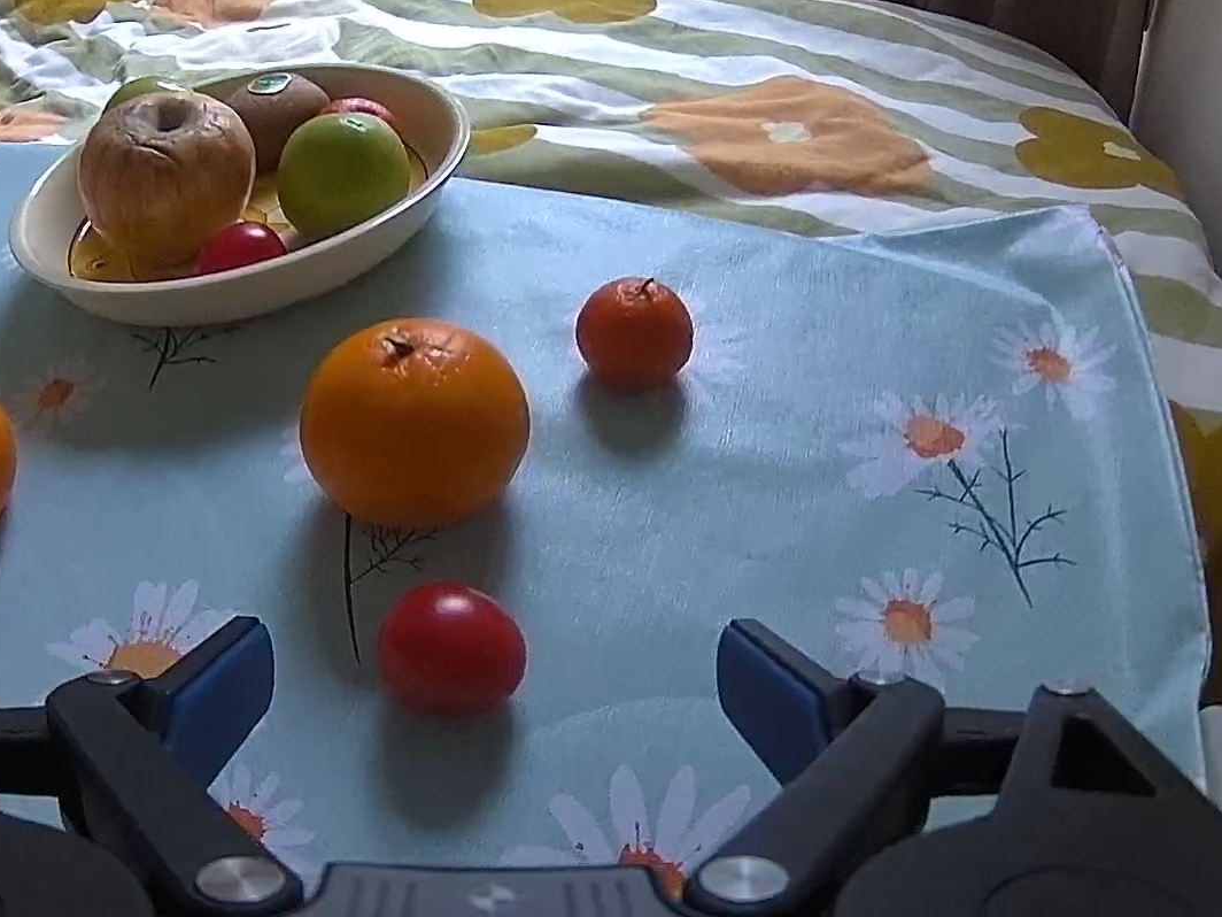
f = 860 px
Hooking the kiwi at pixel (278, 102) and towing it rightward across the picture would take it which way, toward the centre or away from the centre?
toward the centre
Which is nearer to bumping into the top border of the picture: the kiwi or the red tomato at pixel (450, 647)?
the kiwi
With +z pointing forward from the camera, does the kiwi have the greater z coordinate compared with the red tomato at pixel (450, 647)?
yes
